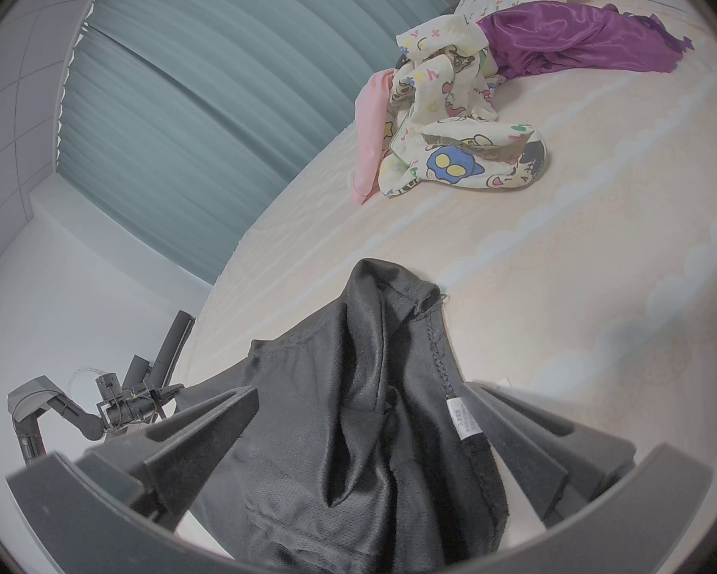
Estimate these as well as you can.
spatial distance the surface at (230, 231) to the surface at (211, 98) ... 45 in
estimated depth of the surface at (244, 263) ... 28 in
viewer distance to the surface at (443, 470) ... 3 in
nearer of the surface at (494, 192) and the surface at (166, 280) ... The surface at (494, 192)
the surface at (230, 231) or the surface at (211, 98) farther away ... The surface at (230, 231)
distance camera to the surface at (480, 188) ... 5 in
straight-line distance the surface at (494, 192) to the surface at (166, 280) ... 107 in
